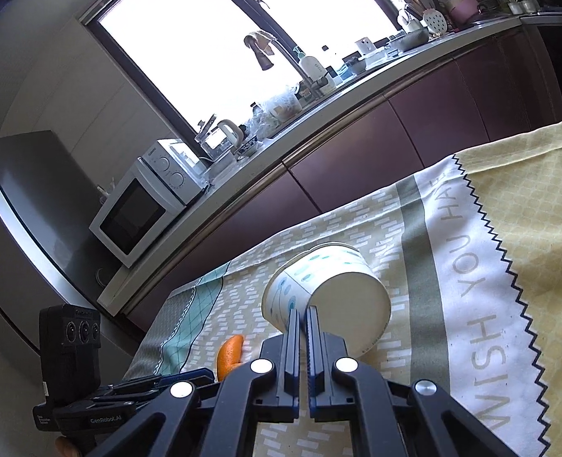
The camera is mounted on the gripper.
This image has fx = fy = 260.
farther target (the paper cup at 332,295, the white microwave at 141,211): The white microwave
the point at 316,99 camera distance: 39 inches
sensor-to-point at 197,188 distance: 32 inches
